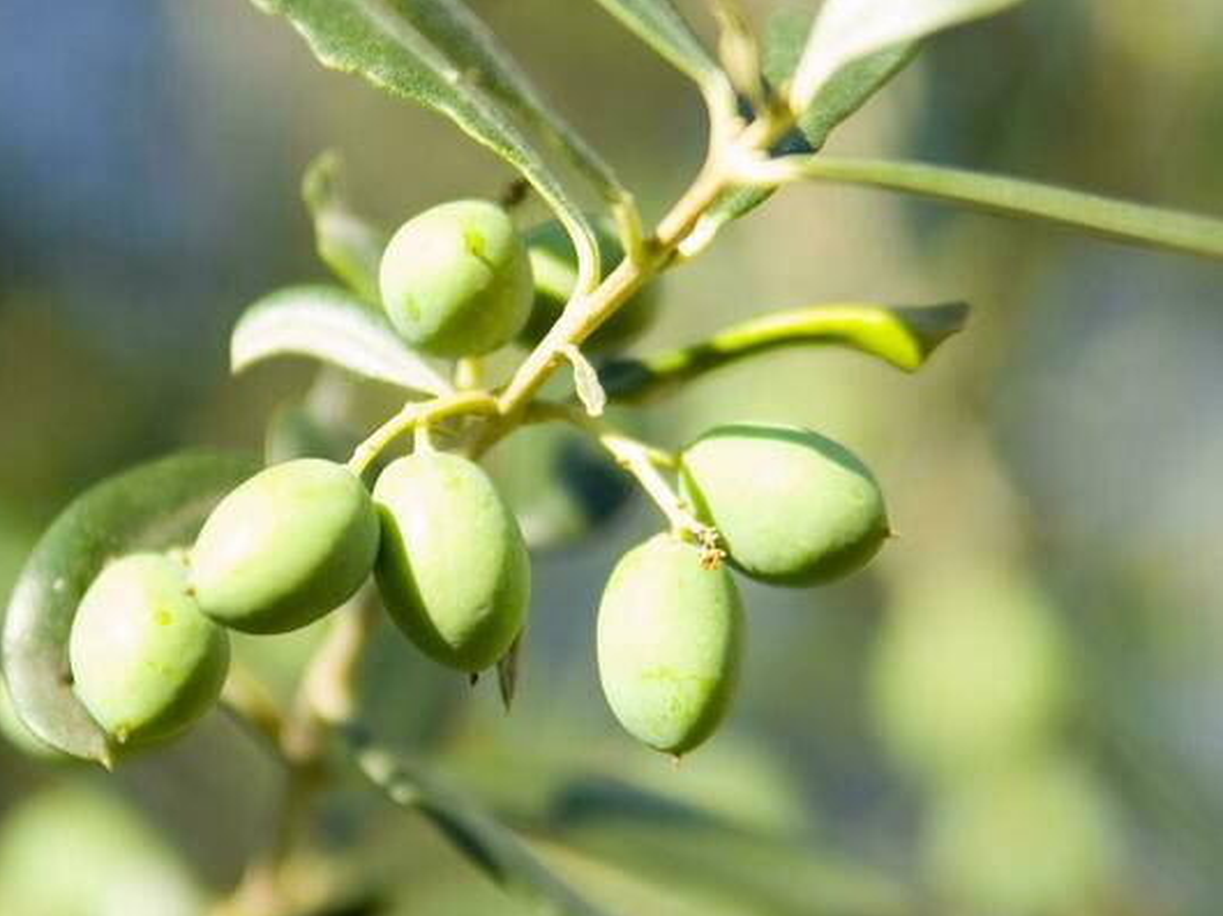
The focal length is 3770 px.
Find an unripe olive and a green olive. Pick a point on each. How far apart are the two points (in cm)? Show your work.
Unripe olive: pixel (670, 642), depth ≈ 34.3 cm
Green olive: pixel (451, 559), depth ≈ 33.7 cm
Gap across the image ≈ 2.1 cm
Depth gap = 34.3 - 33.7 = 0.6 cm
Straight-line distance = sqrt(gap across the image^2 + depth gap^2) = sqrt(2.1^2 + 0.6^2) = 2.2 cm
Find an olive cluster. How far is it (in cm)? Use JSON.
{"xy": [478, 531], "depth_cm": 33.8}
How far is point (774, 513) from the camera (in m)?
0.346
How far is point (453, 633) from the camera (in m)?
0.337
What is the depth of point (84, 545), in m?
0.356
